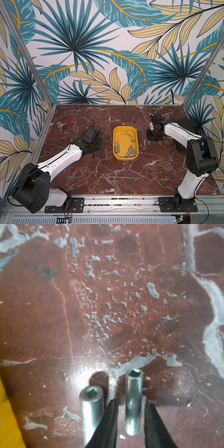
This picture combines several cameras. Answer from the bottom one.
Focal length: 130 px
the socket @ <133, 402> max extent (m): 0.05
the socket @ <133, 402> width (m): 0.01
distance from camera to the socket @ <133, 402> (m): 0.09
